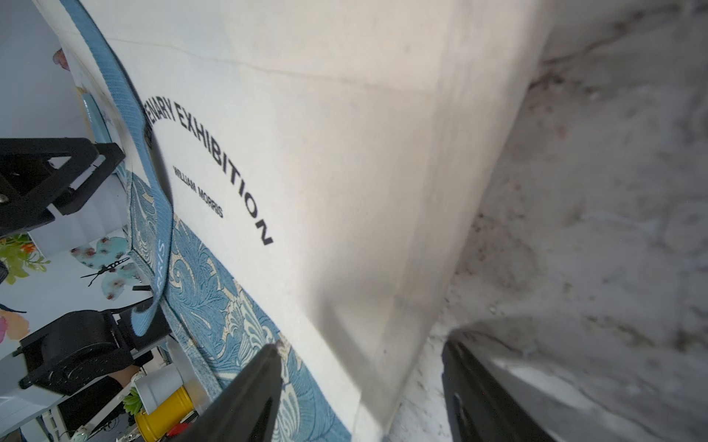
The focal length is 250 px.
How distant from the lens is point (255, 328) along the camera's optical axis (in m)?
0.183

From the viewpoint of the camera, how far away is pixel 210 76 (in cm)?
9.9

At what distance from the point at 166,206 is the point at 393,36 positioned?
24.5 centimetres

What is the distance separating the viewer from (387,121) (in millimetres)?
60

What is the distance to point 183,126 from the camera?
0.448 feet

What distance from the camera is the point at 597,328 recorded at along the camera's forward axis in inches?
2.61

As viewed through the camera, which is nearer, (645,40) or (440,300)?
(645,40)

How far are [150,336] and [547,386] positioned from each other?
496 millimetres

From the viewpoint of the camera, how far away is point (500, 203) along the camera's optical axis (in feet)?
0.232

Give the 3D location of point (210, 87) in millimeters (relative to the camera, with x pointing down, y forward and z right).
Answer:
(-51, 103, -60)

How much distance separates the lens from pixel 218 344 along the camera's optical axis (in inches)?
10.44

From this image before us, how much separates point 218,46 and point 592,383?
15.7 cm

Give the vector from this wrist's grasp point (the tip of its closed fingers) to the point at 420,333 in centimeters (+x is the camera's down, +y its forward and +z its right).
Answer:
(-0.6, 0.8, 2.6)

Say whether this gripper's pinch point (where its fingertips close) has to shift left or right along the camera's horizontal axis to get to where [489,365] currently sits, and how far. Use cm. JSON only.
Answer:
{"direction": "right", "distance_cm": 4.7}

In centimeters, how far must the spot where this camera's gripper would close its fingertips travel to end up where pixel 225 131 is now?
10.4

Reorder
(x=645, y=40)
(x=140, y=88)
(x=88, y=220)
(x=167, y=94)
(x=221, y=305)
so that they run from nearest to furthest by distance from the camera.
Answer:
(x=645, y=40)
(x=167, y=94)
(x=140, y=88)
(x=221, y=305)
(x=88, y=220)

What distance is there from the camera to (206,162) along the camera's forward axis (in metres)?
0.132

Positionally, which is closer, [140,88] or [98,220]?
[140,88]

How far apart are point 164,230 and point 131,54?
0.155 metres

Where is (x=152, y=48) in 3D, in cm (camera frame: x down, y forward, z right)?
(-8.2, 12.7, -10.5)

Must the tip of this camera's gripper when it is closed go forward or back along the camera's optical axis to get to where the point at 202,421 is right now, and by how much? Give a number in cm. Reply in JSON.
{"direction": "back", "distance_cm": 3.5}

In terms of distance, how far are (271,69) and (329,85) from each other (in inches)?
0.95

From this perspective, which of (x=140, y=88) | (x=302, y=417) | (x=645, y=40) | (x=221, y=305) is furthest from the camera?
(x=221, y=305)

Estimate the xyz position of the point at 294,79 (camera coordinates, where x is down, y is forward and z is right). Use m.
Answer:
(-0.038, 0.072, -0.018)

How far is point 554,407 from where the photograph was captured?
8.0 centimetres

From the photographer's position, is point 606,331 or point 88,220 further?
point 88,220
